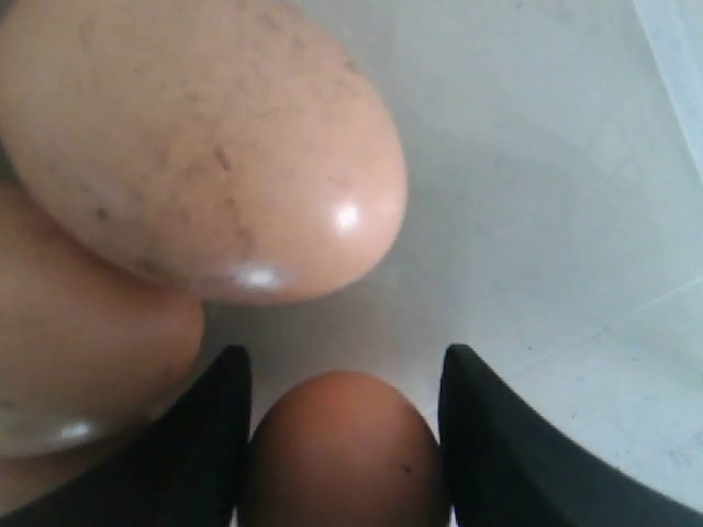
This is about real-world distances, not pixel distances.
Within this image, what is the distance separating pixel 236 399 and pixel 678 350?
107 millimetres

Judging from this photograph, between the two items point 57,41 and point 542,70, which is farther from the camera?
point 542,70

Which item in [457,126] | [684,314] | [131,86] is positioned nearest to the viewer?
[131,86]

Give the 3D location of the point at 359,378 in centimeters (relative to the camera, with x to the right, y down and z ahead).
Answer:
(0.2, 2.6, 10.3)

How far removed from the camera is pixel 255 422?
0.132 m

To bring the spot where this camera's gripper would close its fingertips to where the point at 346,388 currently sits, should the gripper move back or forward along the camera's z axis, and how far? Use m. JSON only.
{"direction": "back", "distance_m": 0.021}

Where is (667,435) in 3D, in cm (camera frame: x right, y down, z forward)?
(8.5, 5.2, 14.6)

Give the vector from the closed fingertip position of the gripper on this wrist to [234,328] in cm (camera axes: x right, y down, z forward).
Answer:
(-2.5, -1.2, 0.2)

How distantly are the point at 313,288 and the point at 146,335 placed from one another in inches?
1.07

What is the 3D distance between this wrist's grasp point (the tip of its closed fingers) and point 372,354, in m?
0.011

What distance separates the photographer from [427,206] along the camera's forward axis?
11.3cm

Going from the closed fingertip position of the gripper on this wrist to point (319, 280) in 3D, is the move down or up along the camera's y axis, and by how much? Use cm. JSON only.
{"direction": "up", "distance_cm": 2.7}

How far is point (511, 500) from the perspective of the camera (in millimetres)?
78

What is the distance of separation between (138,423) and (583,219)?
9.6 cm

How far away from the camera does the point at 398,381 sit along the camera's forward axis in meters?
0.131

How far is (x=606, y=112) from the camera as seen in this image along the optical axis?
0.354 feet

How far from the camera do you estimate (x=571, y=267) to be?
0.400ft

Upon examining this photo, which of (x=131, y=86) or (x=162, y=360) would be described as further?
(x=162, y=360)

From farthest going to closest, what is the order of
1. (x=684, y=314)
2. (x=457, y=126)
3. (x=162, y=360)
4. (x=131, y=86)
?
(x=684, y=314), (x=457, y=126), (x=162, y=360), (x=131, y=86)

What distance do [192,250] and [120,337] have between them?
0.022 m

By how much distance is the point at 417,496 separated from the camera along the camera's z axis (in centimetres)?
8.9

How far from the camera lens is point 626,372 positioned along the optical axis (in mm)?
136

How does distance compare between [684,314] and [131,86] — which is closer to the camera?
[131,86]

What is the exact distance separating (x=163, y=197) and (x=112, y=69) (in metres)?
0.015

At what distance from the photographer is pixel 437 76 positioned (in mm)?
102

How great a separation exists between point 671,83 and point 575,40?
2.2 cm

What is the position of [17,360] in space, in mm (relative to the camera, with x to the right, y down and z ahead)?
(-44, 16, 72)
